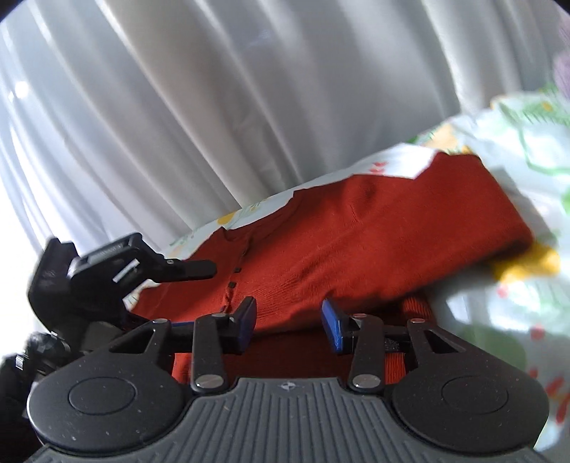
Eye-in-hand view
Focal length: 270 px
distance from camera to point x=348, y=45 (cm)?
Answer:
35.1 cm.
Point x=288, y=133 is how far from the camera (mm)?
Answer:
488 mm.
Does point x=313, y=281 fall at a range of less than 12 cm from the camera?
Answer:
No.
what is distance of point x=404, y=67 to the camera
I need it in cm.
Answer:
35.4 cm.
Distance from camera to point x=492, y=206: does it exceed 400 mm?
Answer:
No.
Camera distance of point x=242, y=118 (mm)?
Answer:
482 mm.
